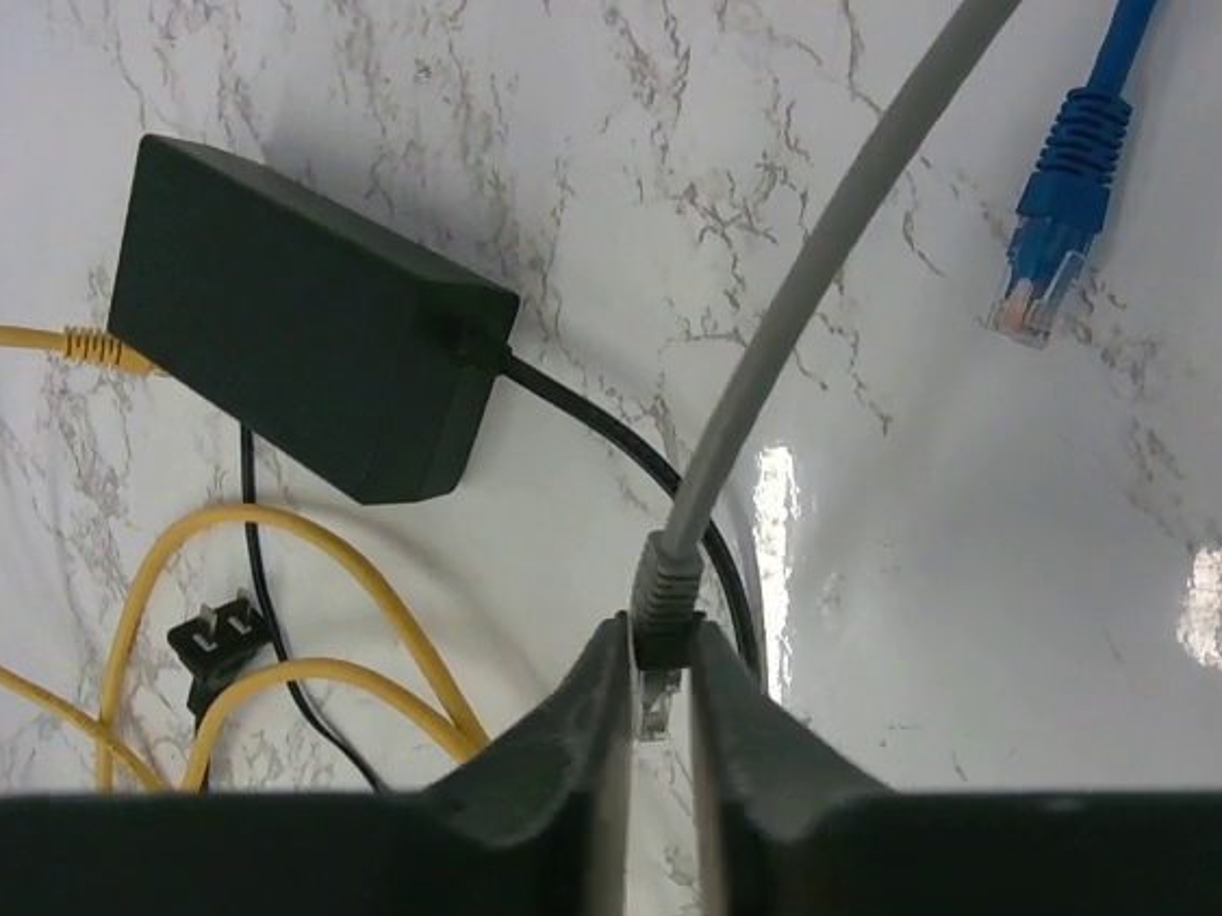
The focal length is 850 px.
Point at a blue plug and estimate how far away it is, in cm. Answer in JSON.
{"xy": [1055, 239], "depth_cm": 15.0}
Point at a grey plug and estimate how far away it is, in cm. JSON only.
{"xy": [665, 591], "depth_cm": 13.6}
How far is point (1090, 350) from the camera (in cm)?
16.0
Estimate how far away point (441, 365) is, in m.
0.203
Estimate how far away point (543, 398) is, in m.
0.198
